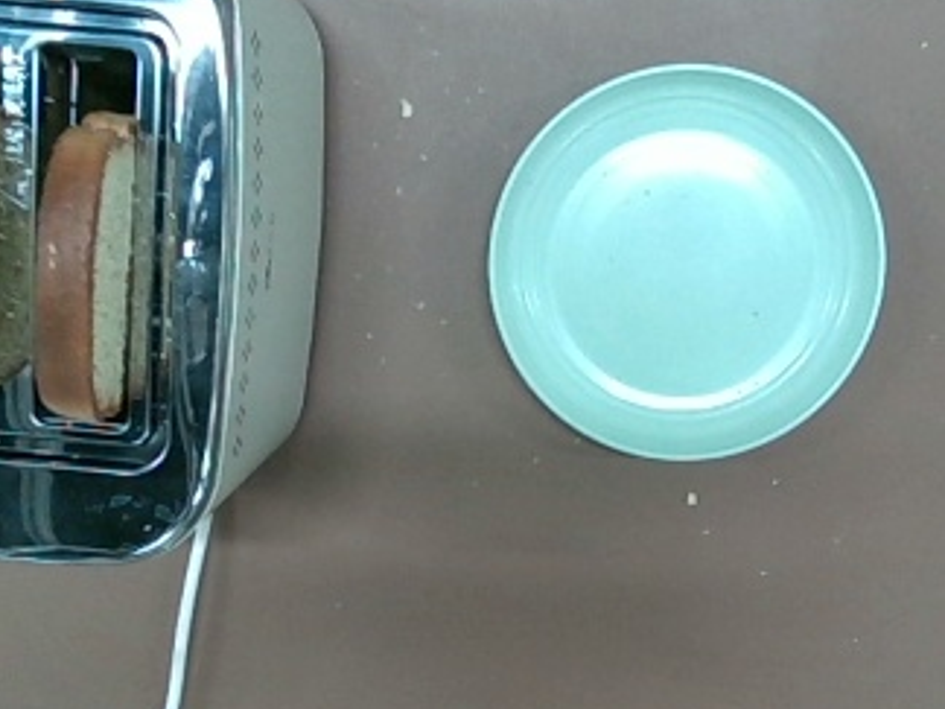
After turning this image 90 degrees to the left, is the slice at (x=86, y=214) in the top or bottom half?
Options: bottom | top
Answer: bottom
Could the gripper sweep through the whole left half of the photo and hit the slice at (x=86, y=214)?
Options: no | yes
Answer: yes
